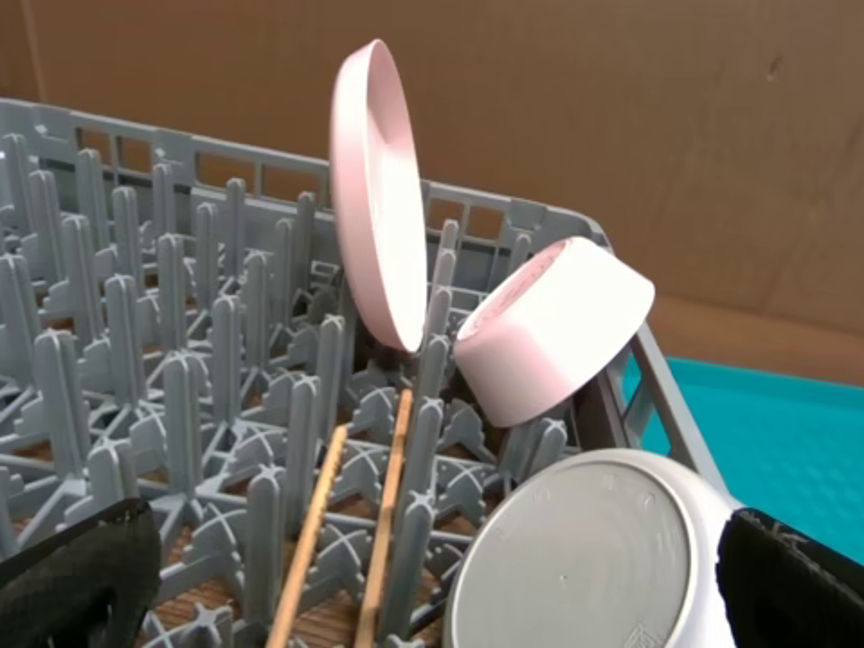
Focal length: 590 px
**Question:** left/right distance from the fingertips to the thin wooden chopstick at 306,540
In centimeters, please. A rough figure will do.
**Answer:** 6 to the left

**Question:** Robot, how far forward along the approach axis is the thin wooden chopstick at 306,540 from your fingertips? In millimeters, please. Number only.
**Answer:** 116

